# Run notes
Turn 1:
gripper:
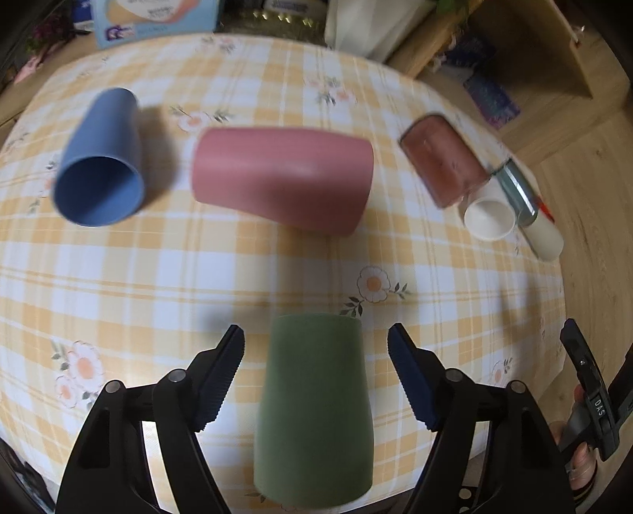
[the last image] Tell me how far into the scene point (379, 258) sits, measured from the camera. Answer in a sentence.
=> Point (379, 258) sits about 20.1 cm away.
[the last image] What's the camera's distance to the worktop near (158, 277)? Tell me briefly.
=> 14.3 cm or so.
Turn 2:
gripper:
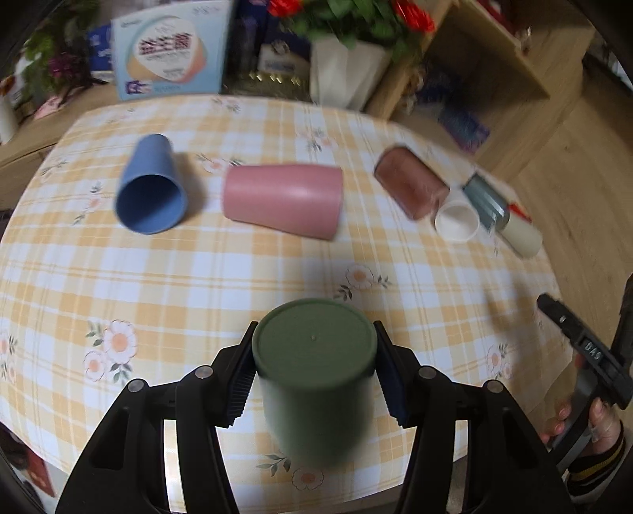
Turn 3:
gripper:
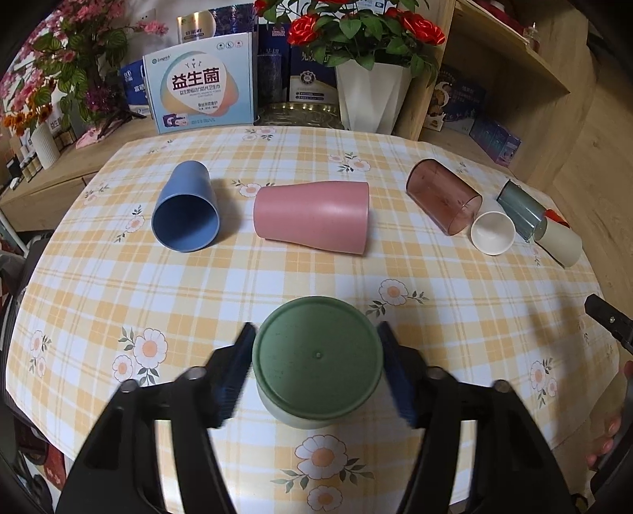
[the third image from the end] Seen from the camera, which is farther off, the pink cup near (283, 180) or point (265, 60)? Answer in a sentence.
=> Point (265, 60) is the farther one.
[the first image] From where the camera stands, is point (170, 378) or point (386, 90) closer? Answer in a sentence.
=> Point (170, 378) is closest.
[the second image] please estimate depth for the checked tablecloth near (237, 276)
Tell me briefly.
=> 21.2 cm, roughly.
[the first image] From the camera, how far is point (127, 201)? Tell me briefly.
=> Close to 13.7 cm.
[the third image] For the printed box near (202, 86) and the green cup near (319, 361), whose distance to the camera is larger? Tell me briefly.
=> the printed box
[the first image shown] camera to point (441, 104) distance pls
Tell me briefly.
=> Approximately 34.0 cm.
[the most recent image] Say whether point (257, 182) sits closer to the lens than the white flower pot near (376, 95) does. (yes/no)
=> Yes.
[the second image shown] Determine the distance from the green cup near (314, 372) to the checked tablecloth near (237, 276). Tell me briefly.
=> Around 14.8 cm, point to point.
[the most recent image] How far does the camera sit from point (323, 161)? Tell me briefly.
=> 36.2 cm, roughly.
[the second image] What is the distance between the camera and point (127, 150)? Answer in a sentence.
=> Point (127, 150) sits about 24.7 cm away.
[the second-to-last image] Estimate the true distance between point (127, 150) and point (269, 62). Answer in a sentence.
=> It's about 49.3 cm.
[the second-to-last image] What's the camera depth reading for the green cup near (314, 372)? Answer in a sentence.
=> It's about 8.5 cm away.
